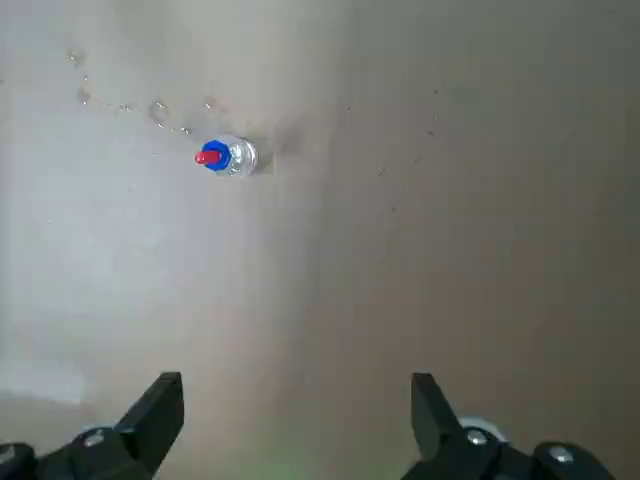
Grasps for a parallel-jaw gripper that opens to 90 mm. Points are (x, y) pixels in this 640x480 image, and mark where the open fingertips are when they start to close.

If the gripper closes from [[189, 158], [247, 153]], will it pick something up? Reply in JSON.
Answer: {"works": true}

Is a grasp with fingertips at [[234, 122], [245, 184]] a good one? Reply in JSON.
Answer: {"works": false, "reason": "slips"}

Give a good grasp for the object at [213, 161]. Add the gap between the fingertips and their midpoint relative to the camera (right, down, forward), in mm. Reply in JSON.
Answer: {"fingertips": [[201, 178], [237, 135]], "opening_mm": 70, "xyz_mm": [-125, -103, 472]}

